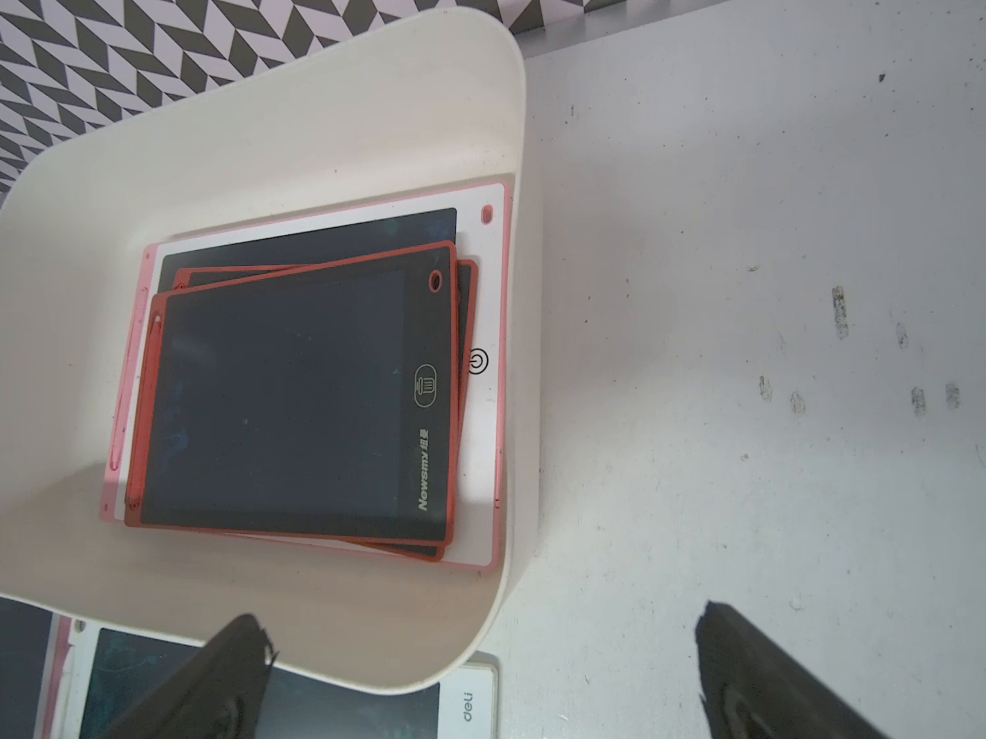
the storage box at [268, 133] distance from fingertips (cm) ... 26.4
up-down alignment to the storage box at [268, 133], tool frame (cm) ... 9.3 up
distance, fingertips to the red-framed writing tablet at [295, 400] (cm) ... 18.0
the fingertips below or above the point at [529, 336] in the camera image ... below
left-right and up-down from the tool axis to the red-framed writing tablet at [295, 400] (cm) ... 8.2 left, 3.4 down
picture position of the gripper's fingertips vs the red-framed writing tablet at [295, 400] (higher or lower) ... lower
